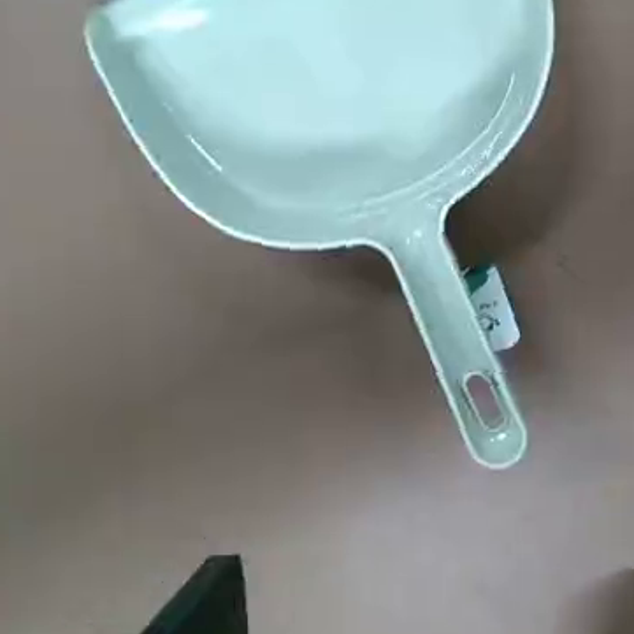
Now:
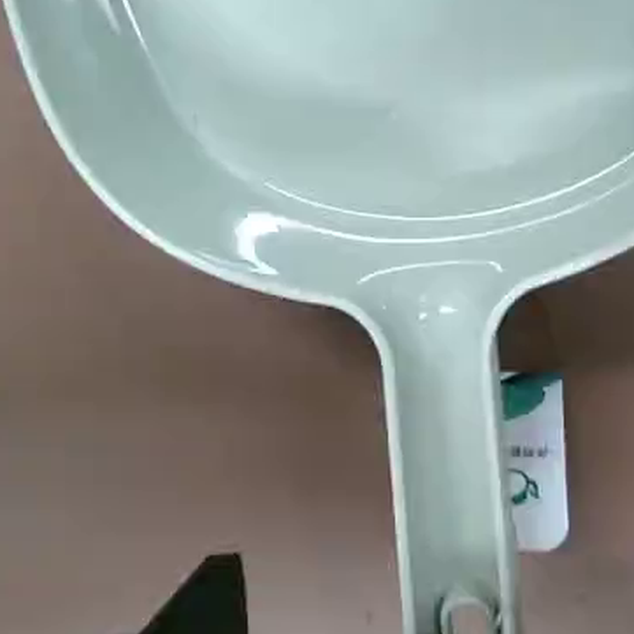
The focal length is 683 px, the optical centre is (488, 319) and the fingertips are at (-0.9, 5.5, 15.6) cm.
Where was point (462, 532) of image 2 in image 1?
[463, 348]
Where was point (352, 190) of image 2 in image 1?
[347, 191]
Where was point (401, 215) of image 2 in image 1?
[378, 198]
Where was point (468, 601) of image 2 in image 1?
[474, 374]
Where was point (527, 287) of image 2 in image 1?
[453, 201]
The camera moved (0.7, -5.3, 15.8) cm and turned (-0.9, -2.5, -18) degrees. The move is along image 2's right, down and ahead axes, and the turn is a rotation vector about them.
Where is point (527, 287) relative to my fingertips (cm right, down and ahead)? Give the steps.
Same point in image 1: (453, 201)
Lens distortion: small
Corrected for the turn = (453, 201) rotated by (0.9, 2.5, 18) degrees = (522, 190)
Parallax in y = 190 - 287 = -97 px
Pixels from centre = 190 - 319 = -129 px
Depth = (focal length * move down - pixels from centre * move ahead) / parallax = (683 * (-5.3) - (-129) * 15.8) / (-97) = (-3619.9 - (-2038.2)) / (-97) = -1581.7 / (-97) = 16.3 cm
Right of the camera = (x - centre x) * depth / focal length = (527 - 488) * 16.3 / 683 = 0.9 cm
Down from the camera = (y - centre y) * depth / focal length = (287 - 319) * 16.3 / 683 = -0.8 cm
From the fingertips = (right, down, depth) - fingertips = (0.9, -0.8, 16.3) - (-0.9, 5.5, 15.6) = (1.8, -6.3, 0.7) cm
Is that point where the fingertips would close? no
